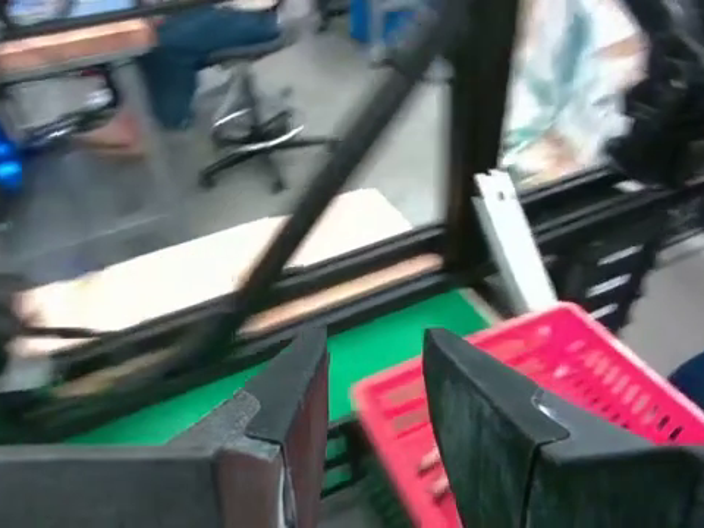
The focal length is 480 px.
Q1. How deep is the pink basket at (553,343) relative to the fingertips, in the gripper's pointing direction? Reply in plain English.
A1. 17.7 centimeters ahead.

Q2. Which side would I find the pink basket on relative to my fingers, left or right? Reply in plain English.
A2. Right!

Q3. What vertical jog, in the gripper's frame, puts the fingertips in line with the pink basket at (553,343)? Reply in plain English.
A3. Move the gripper 9.6 centimeters down.

